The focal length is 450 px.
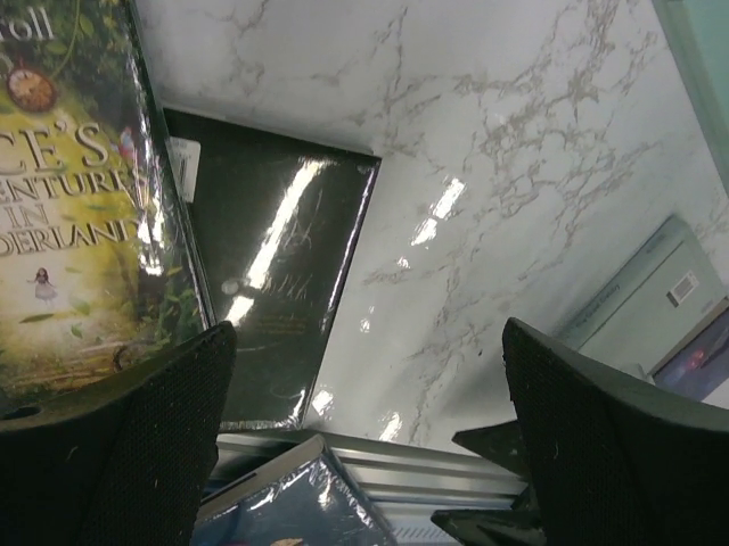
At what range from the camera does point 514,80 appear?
0.288m

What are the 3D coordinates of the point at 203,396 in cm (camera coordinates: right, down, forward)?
(-4.6, 3.4, 12.3)

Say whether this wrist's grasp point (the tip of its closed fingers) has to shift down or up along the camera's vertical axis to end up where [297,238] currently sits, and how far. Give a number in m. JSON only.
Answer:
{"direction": "up", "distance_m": 0.041}

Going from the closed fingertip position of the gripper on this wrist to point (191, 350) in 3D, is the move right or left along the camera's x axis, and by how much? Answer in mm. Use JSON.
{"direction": "left", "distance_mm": 46}

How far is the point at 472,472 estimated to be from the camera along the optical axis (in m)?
0.503

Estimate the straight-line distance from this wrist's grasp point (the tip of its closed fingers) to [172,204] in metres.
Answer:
0.127

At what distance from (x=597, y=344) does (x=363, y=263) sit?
0.265 meters

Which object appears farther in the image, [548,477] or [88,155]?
[88,155]

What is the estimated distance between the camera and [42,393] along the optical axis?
24.3 cm

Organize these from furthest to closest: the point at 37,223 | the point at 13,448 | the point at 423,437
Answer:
the point at 423,437, the point at 37,223, the point at 13,448

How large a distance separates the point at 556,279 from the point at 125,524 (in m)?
0.379

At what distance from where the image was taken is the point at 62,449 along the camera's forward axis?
0.068 m

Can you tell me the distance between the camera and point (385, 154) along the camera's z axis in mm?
282

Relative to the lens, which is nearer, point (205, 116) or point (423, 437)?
point (205, 116)

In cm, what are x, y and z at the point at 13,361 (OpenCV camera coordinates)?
(-18.8, 4.5, 23.1)

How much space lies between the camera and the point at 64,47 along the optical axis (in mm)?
177

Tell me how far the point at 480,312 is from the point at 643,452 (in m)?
0.313

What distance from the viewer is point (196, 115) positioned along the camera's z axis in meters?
0.218

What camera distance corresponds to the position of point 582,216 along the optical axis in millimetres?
370

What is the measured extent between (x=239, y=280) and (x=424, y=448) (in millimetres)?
283

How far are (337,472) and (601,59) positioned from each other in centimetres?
37.1

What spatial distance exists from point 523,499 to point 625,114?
18.67 inches

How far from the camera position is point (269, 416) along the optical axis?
0.330 metres

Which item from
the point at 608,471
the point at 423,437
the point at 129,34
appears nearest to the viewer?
the point at 608,471

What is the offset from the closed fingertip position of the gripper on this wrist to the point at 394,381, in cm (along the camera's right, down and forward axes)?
(2.2, 7.3, 23.6)

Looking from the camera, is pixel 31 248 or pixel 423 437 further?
pixel 423 437

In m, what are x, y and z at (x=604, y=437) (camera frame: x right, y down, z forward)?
(0.044, 0.031, 0.085)
